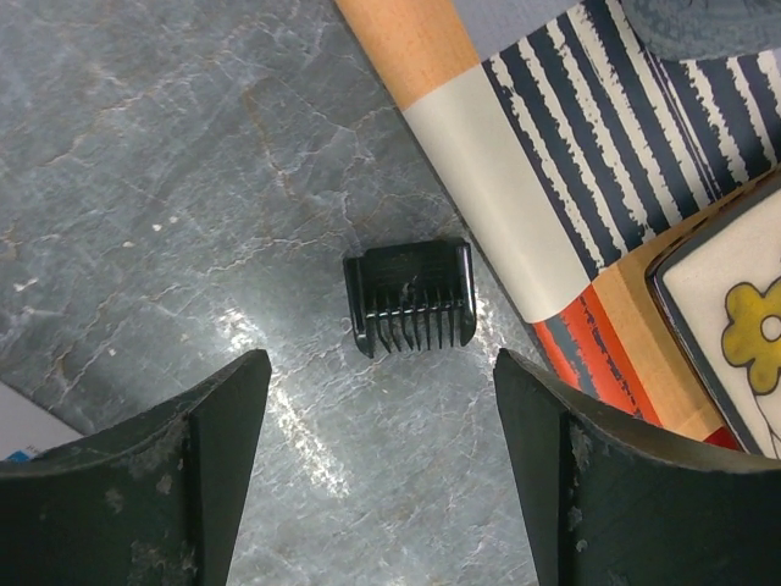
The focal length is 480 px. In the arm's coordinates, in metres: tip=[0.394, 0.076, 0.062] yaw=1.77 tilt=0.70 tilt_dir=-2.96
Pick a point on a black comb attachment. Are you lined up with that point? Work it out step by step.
Black comb attachment: pixel (410, 292)
Where the gripper would land if lowered straight down: (381, 330)
Offset right in the image ≈ 0.011 m
Offset up in the image ≈ 0.015 m
Image right, in the arm's axes = (cos(yaw), sin(yaw)) = (cos(1.77), sin(1.77)) = (-0.198, 0.980)
Image up, in the arm's axes = (-sin(yaw), cos(yaw)) = (-0.980, -0.198)
Move = offset right × image right + offset up × image up = 0.011 × (-0.198, 0.980) + 0.015 × (-0.980, -0.198) = (-0.017, 0.008) m
Goal = tip + move = (0.394, 0.076) + (-0.017, 0.008) = (0.377, 0.084) m
Distance to move = √((-0.017)² + 0.008²) = 0.019 m
Lined up (within 0.02 m)? 0.019 < 0.02, so yes
